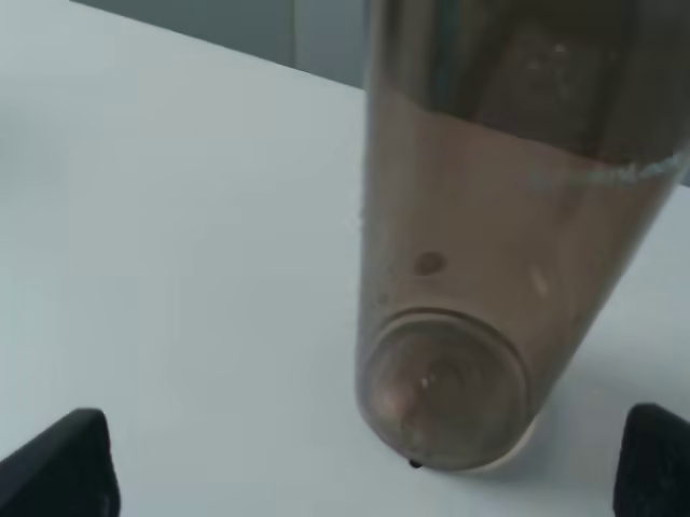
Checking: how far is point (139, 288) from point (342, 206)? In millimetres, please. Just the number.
100
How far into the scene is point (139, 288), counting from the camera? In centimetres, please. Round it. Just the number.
27
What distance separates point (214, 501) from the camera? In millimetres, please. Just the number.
216
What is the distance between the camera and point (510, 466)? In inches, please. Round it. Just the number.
9
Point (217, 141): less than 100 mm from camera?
nope
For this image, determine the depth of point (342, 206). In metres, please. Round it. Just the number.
0.31
